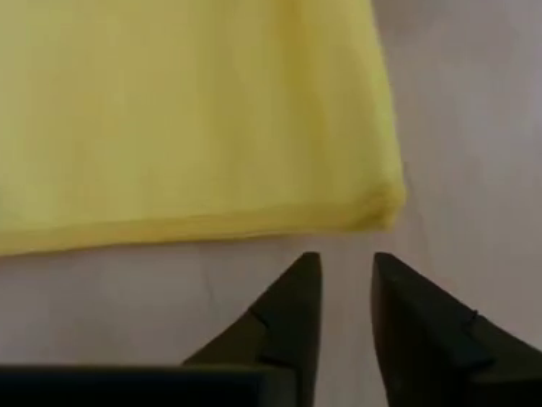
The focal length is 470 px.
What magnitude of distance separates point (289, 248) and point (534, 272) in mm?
79

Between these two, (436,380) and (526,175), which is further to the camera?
(526,175)

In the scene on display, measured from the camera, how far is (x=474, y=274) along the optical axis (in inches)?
5.54

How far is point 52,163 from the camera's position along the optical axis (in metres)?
0.133

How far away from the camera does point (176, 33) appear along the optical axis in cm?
14.2

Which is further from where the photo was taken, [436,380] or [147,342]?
[147,342]

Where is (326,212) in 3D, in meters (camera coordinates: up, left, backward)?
(-0.003, -0.016, -0.132)

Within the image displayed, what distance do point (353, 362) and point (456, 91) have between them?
0.092 meters

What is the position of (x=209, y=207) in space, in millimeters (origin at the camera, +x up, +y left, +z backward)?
(-1, 17, -134)

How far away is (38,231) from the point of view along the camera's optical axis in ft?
0.424

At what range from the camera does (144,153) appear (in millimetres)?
136

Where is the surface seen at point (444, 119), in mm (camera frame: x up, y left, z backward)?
(27, -56, -147)

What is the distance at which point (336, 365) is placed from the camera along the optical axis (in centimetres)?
13.3

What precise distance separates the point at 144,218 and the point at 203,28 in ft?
0.198

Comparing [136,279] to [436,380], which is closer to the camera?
[436,380]

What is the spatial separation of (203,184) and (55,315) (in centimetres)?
5.2

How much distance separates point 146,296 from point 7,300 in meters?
0.035

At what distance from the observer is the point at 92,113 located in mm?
136

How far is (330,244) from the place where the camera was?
0.452 ft

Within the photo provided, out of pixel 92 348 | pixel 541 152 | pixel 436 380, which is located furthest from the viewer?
pixel 541 152

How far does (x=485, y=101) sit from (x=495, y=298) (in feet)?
0.210

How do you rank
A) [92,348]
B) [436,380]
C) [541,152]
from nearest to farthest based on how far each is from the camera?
1. [436,380]
2. [92,348]
3. [541,152]

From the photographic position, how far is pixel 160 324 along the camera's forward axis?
13.0 cm
